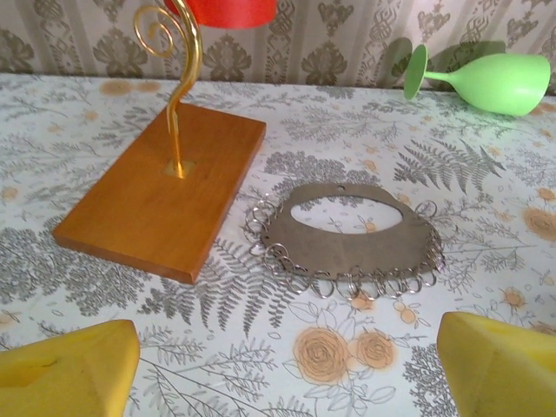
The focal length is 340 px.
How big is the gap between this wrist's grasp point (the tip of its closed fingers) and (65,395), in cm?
5.2

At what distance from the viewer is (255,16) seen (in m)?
0.239

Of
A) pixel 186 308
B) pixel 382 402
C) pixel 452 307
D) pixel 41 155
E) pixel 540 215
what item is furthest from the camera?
pixel 540 215

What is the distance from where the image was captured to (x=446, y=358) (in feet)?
0.290

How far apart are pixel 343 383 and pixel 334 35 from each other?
43.4cm

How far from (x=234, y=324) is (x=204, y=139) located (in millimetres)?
201

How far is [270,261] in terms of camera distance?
293 mm

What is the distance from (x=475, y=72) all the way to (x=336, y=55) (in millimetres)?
194

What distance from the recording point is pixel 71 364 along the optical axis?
2.68 inches

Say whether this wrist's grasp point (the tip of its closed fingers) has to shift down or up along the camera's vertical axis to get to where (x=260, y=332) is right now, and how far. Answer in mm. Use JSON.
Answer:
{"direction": "down", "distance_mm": 57}

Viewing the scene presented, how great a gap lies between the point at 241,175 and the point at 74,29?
0.311 meters

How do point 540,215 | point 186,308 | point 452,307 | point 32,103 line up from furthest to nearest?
1. point 32,103
2. point 540,215
3. point 452,307
4. point 186,308

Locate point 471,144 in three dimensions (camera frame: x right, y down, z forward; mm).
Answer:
(253, -86, 446)

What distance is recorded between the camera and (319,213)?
335mm

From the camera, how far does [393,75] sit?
52.3 centimetres

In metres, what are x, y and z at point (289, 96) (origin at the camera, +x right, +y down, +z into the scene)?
(0.012, -0.157, 0.474)

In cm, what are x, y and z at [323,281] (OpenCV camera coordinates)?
(3.6, 6.1, 28.6)

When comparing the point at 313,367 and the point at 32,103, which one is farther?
the point at 32,103

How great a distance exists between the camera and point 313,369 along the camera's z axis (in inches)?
9.35

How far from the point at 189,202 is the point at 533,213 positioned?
368mm

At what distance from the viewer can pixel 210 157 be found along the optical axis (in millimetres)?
346

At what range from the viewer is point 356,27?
18.26 inches

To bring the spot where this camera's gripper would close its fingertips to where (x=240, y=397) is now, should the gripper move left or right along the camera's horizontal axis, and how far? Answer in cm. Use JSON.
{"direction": "left", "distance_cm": 2.9}

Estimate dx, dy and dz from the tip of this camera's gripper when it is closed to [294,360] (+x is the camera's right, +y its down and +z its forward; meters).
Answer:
(0.008, 0.073, 0.147)

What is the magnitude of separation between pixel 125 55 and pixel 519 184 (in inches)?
20.95

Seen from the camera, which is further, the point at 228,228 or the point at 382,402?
the point at 228,228

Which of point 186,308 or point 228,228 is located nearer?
point 186,308
